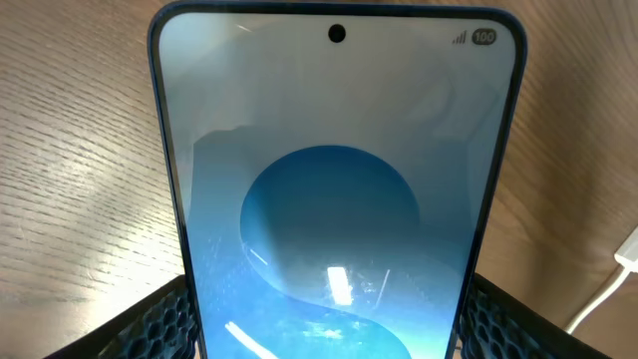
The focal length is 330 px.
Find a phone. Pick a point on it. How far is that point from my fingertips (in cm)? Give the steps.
Where the fingertips would meet: at (318, 294), depth ≈ 9.5 cm
Phone: at (335, 105), depth ≈ 6.8 cm
Forward = object depth - fingertip depth = 6.8 - 9.5 = -2.7 cm
Right of the fingertips ≈ 0.4 cm
Down from the fingertips ≈ -4.9 cm
Straight-line distance = √(forward² + right² + down²) = √((-2.7)² + 0.4² + (-4.9)²) = 5.6 cm
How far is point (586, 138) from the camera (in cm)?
33.2
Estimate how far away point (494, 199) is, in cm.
32.1
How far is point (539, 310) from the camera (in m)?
0.436
